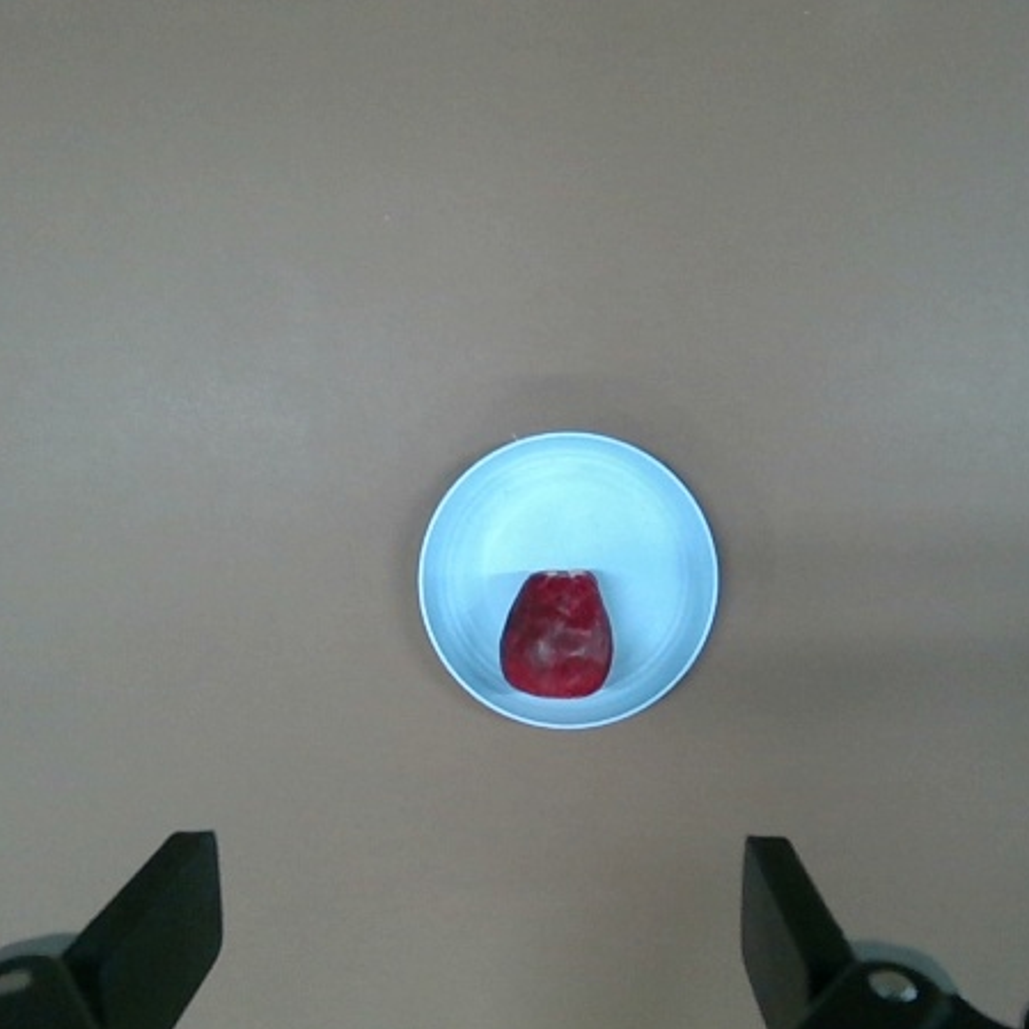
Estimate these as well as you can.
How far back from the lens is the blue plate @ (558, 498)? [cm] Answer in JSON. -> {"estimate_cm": 60.5}
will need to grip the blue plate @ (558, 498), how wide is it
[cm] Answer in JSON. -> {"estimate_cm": 19.7}
